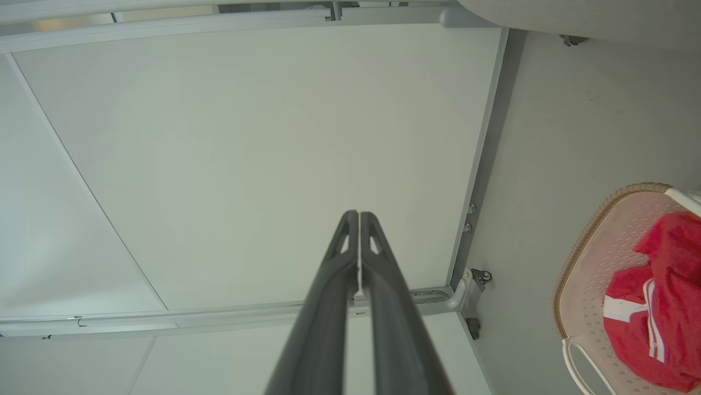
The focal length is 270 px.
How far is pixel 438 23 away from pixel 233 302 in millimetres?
1179

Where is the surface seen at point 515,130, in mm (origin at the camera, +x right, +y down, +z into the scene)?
(458, -180, 728)

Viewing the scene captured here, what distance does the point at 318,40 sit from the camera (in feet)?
2.074

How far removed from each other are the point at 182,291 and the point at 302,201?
64.2 cm

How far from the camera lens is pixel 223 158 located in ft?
2.514

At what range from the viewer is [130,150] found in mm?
732

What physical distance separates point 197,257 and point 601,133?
1.161m

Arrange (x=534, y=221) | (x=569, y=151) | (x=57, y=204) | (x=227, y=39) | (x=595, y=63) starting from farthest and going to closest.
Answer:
(x=57, y=204) → (x=534, y=221) → (x=227, y=39) → (x=569, y=151) → (x=595, y=63)

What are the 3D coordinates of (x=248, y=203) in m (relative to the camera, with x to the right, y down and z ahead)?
(-0.316, 0.025, 0.850)

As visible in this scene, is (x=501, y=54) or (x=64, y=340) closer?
(x=501, y=54)

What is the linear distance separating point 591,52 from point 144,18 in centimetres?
94.3

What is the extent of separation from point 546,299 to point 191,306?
1.231 m

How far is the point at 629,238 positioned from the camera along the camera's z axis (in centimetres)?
37.0

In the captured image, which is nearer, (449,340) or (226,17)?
(226,17)

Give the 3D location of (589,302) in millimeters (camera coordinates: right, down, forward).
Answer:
(401, 177, 431)

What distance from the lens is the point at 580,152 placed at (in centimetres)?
53.5

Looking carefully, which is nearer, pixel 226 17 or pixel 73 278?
pixel 226 17

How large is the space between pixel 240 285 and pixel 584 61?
1.200 m

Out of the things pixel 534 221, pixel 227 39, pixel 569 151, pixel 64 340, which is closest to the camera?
pixel 569 151

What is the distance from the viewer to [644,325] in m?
0.347

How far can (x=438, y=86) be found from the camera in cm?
70.0

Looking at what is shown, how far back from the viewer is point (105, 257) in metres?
0.914

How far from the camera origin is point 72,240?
0.867 meters
